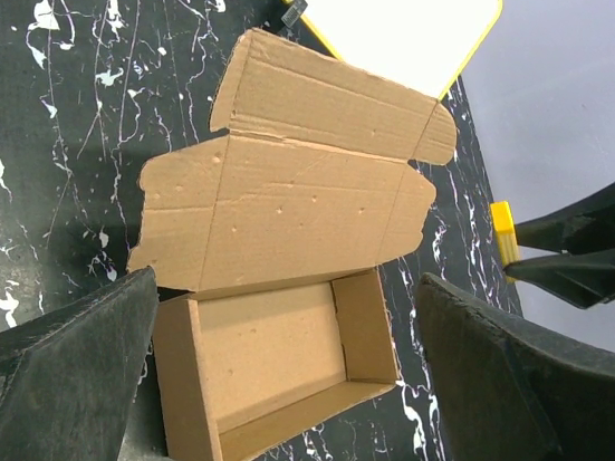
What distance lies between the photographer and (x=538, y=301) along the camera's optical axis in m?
0.756

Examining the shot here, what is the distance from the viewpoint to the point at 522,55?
76.0 cm

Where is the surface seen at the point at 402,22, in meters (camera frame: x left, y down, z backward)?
(-0.102, -0.223, -0.470)

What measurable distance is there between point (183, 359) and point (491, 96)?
75.2 cm

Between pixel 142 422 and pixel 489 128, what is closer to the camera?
pixel 142 422

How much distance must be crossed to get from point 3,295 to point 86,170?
0.281 feet

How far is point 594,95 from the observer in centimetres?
69.4

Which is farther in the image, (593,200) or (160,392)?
(593,200)

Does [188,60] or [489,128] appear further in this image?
[489,128]

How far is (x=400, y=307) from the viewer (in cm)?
47.4

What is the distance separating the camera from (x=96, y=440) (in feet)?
0.335

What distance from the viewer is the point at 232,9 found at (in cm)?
38.7

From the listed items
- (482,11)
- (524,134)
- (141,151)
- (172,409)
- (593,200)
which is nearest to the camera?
(172,409)

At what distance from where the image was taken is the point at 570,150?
717 mm

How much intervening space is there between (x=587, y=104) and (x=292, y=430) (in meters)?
0.699

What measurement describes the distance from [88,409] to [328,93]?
20.2 centimetres

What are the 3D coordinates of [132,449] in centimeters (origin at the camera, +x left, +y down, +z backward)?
(10.0, 12.5, -24.4)

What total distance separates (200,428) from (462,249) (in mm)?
481

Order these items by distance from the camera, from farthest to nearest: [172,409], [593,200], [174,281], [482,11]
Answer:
[482,11], [593,200], [172,409], [174,281]

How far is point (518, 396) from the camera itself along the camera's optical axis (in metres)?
0.083

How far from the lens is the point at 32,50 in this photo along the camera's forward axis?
0.251m

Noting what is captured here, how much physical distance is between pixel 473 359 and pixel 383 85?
21.2 cm

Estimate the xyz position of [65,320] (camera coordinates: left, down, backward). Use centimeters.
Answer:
(5.4, 2.0, -9.5)
